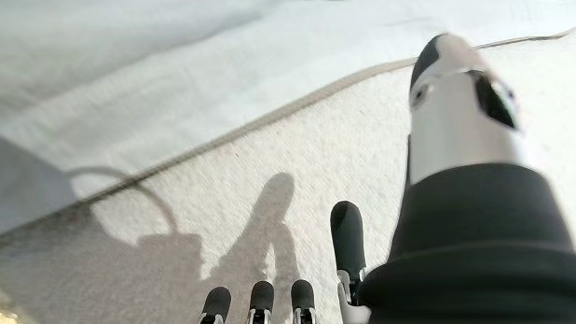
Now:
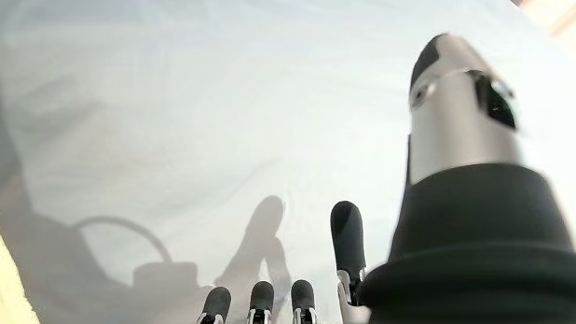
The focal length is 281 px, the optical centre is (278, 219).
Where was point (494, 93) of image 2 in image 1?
on the gripper
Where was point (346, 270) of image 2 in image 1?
on the gripper
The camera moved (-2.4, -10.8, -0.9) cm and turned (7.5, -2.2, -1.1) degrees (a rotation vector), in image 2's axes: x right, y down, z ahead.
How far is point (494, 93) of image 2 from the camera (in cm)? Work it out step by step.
Same point in image 1: it moves with the camera, so can't triangulate
Depth ≈ 5.4 cm
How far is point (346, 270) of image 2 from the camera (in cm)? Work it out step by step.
Same point in image 1: it moves with the camera, so can't triangulate
Depth ≈ 11.1 cm
